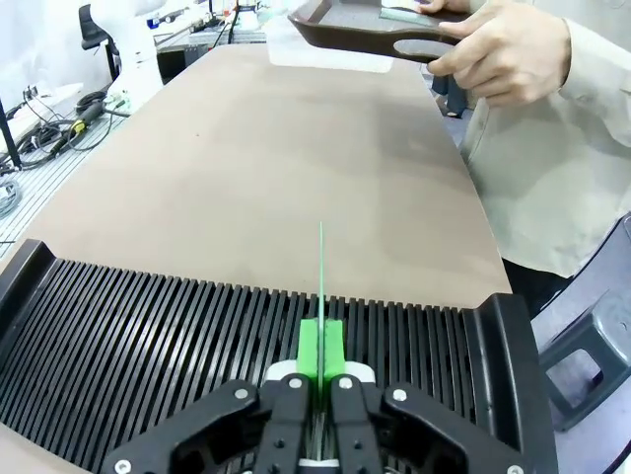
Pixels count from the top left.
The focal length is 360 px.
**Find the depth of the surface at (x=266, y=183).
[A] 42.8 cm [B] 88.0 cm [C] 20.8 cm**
A

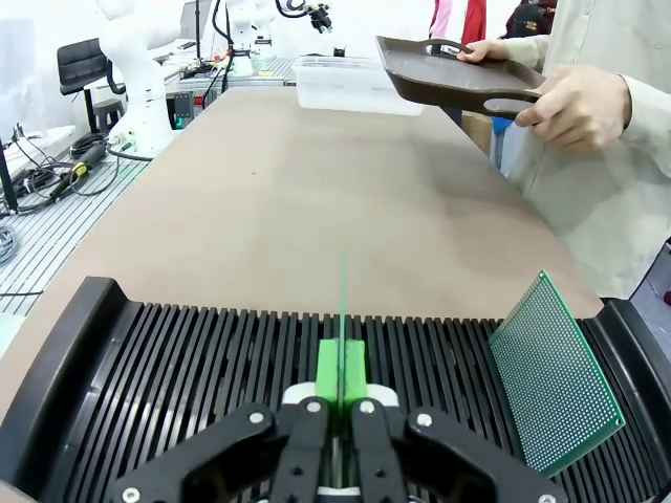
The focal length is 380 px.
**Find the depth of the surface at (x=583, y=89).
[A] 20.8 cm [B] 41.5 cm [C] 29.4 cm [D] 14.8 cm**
C

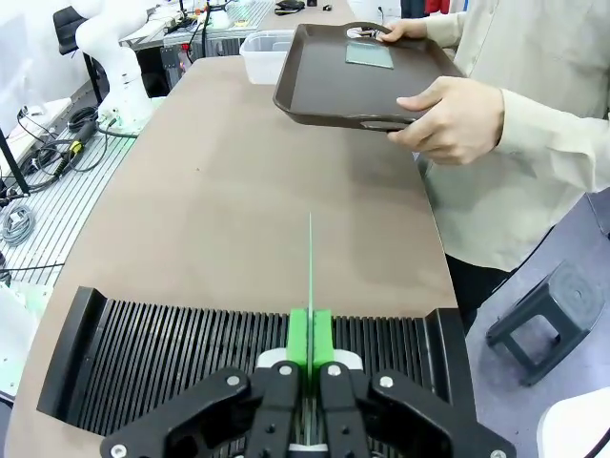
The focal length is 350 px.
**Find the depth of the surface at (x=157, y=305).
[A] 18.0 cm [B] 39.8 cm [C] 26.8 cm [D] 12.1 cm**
B

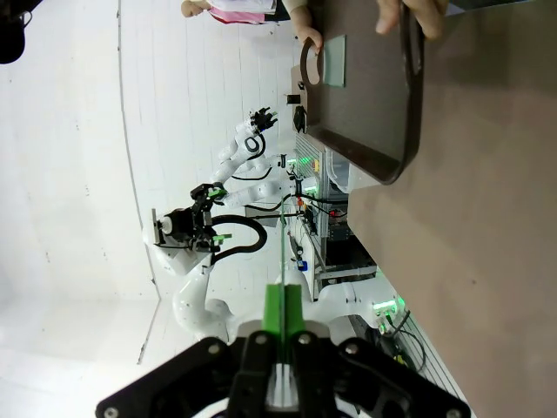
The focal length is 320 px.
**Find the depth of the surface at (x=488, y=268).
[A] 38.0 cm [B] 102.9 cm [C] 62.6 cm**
A

